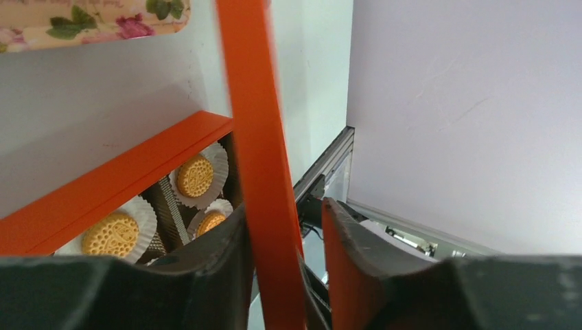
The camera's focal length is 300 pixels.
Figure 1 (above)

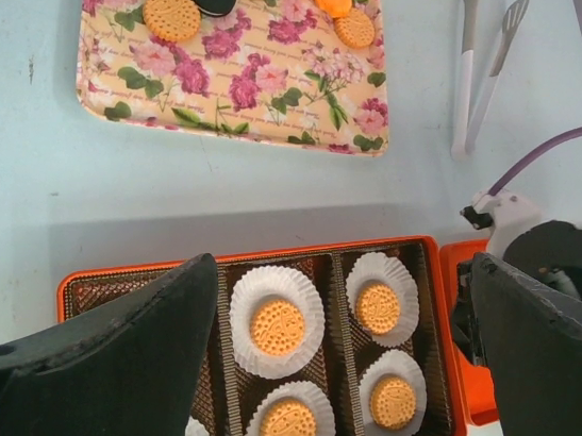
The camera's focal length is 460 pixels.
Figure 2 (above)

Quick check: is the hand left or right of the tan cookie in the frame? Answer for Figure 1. right
